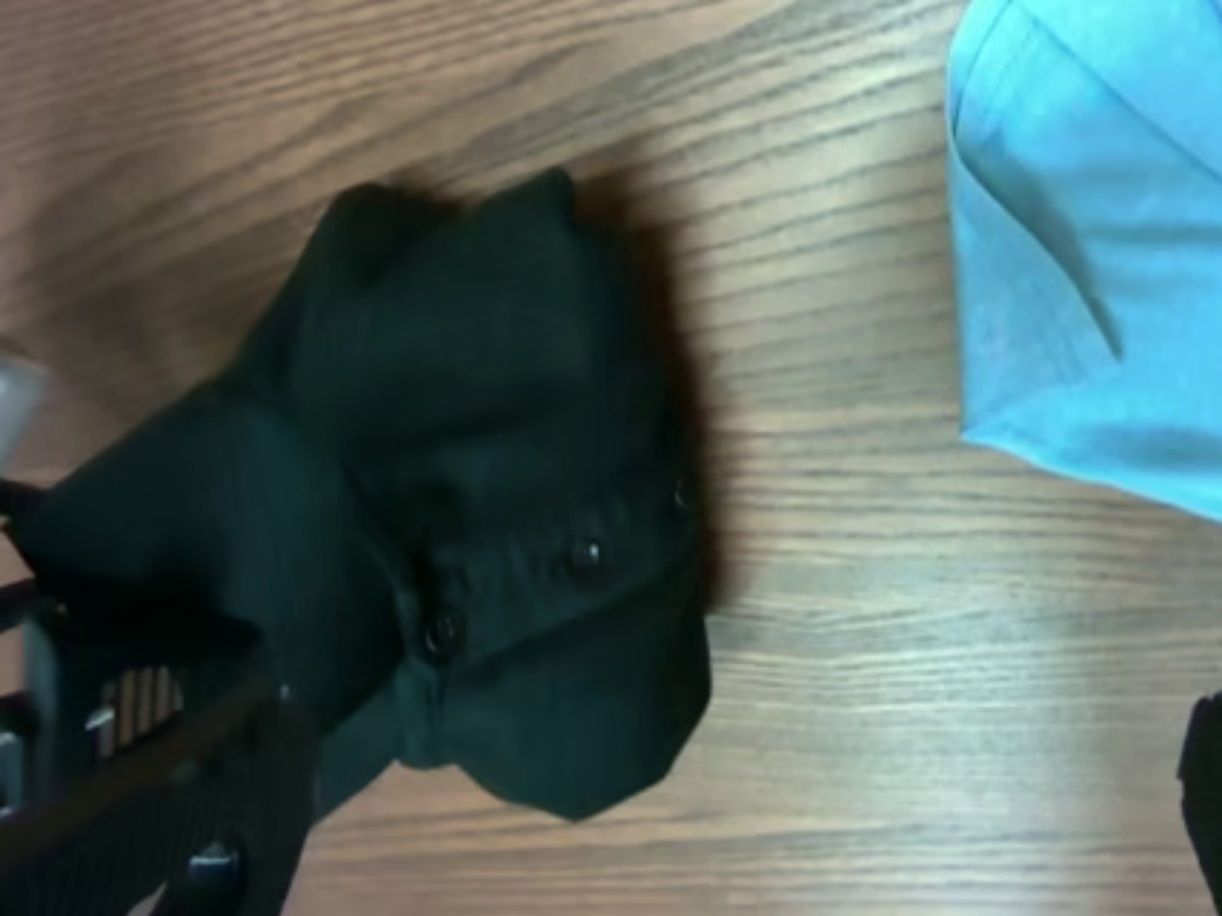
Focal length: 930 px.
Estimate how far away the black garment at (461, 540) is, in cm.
28.5
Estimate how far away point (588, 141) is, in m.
0.282
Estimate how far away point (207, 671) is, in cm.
26.0
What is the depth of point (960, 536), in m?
0.293
